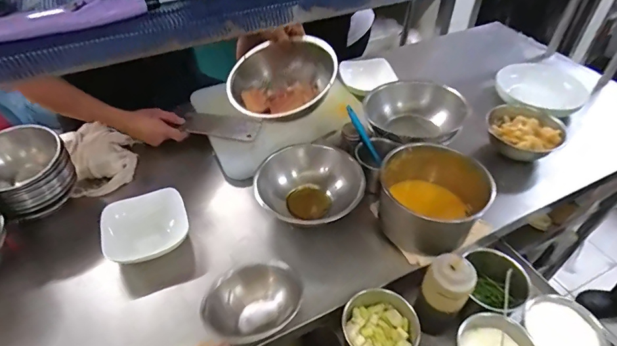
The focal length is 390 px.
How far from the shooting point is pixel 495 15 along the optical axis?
6.158 feet

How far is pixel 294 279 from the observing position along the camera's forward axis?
2.020 ft

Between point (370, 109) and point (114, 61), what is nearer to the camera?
point (114, 61)

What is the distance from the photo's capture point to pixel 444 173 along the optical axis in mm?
755

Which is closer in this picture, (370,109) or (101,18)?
(101,18)

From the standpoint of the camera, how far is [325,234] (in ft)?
2.557

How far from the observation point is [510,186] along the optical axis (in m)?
0.837

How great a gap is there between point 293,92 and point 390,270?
1.284 ft

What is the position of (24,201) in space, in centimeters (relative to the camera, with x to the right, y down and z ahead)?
(-50.3, 5.1, 68.5)

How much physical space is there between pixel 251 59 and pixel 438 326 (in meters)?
0.665

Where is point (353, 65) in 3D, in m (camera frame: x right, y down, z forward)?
(0.126, -0.301, 1.080)

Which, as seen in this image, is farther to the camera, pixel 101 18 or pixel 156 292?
pixel 156 292

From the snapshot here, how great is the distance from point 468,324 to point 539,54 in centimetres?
98.5

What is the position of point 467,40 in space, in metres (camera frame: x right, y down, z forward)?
(0.541, -0.453, 1.319)

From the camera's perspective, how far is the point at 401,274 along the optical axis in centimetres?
69.3

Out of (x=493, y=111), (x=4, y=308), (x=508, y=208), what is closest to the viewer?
(x=4, y=308)

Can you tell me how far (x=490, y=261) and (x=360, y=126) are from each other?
355 mm

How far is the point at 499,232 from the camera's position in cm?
75.6

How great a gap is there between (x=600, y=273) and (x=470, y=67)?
1.038 meters

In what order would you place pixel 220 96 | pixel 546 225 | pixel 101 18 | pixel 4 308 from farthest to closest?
pixel 546 225 → pixel 220 96 → pixel 4 308 → pixel 101 18

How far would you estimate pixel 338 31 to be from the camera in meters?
1.195

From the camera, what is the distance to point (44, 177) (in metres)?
0.686

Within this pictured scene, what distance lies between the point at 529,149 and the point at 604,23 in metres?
2.080
